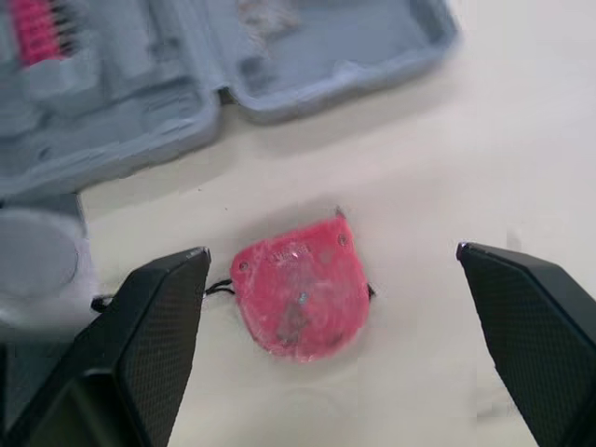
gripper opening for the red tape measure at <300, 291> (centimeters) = 5.6
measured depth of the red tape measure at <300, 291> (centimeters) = 15.5
